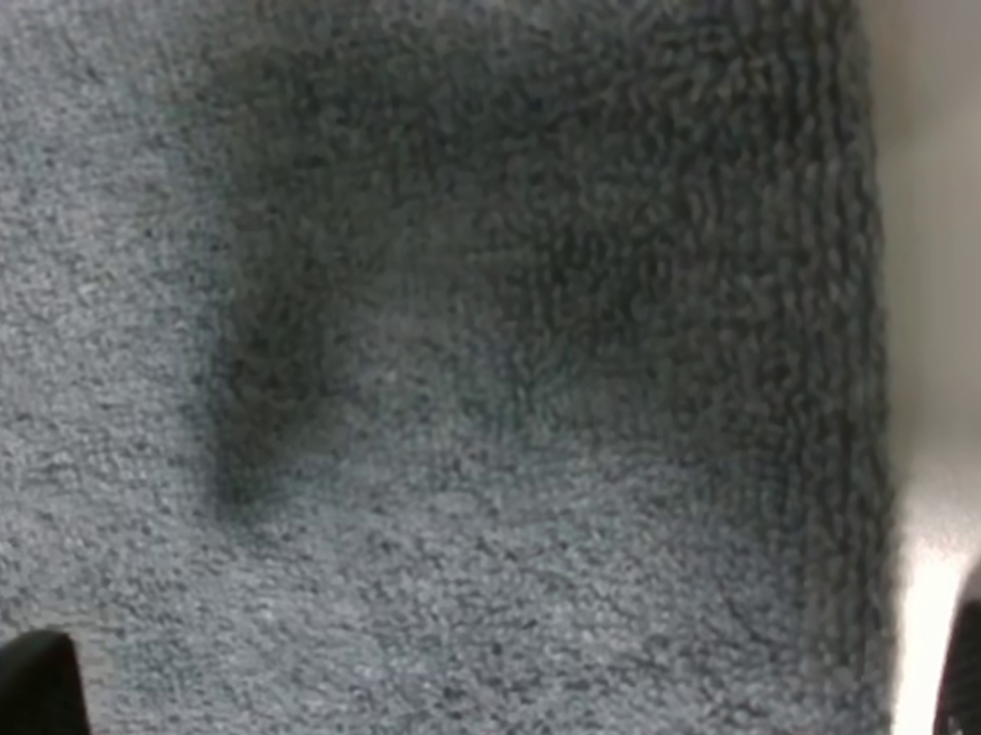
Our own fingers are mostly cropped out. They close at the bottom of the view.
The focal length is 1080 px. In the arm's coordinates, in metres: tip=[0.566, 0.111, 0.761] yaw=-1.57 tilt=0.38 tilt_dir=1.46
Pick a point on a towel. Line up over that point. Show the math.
Towel: at (427, 449)
Going straight down, the gripper lands at: (538, 640)
Gap right in the image ≈ -0.015 m
Gap up in the image ≈ 0.023 m
Image right, in the arm's axes = (cos(yaw), sin(yaw)) = (cos(-1.57), sin(-1.57)) = (0.001, -1.000)
Image up, in the arm's axes = (-sin(yaw), cos(yaw)) = (1.000, 0.001)
Move = gap right × image right + gap up × image up = -0.015 × (0.001, -1.000) + 0.023 × (1.000, 0.001) = (0.023, 0.015) m
New position = tip + move = (0.566, 0.111) + (0.023, 0.015) = (0.589, 0.126) m
Distance to move = √(0.023² + 0.015²) = 0.027 m
Lined up already (within 0.02 m)? 0.027 ≥ 0.02, so no
